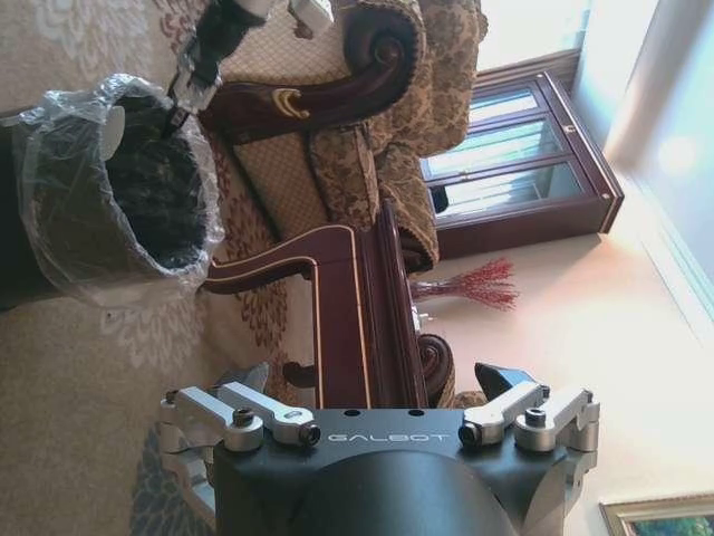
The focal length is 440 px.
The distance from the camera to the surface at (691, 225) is 10.2 ft.
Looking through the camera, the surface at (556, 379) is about 9.3 ft away.
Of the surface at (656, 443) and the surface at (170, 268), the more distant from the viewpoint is the surface at (656, 443).
